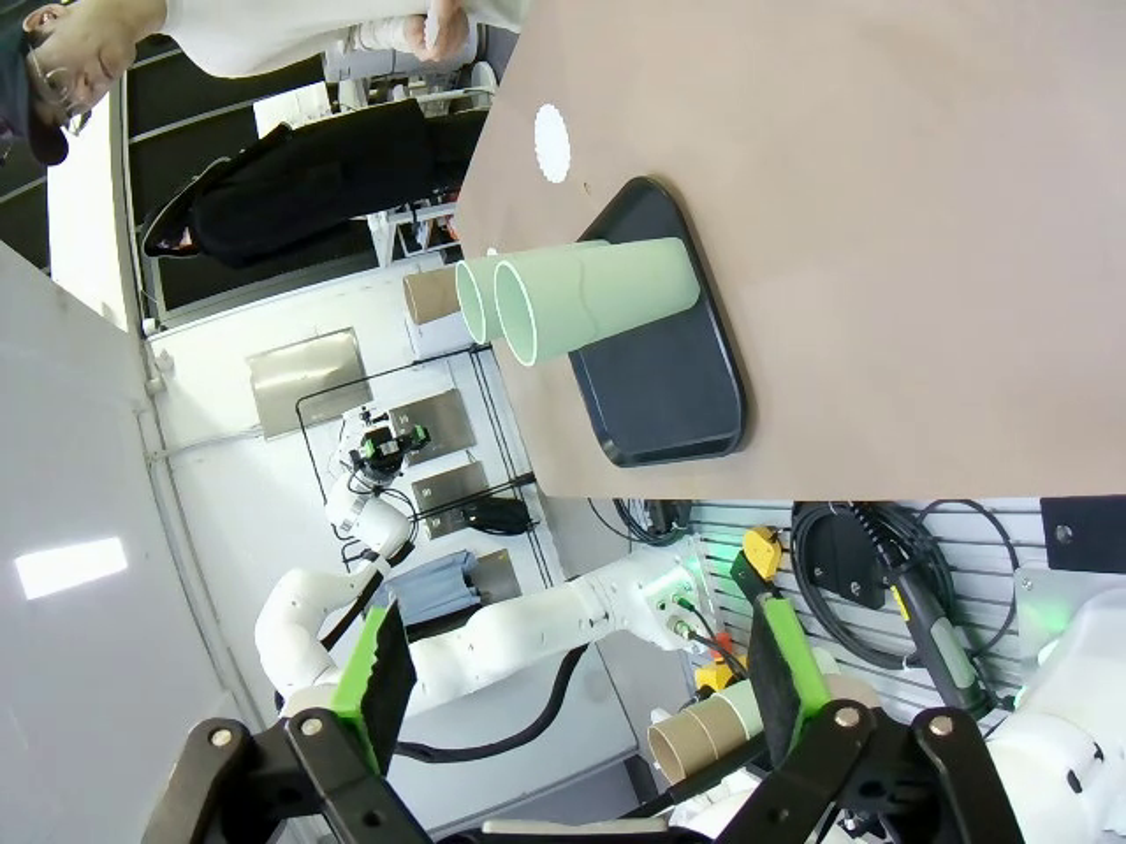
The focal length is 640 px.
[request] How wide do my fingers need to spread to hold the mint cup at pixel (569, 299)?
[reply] 7.2 cm
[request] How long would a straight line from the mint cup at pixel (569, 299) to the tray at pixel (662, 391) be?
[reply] 20.9 cm
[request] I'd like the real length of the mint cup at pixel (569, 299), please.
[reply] 16.8 cm
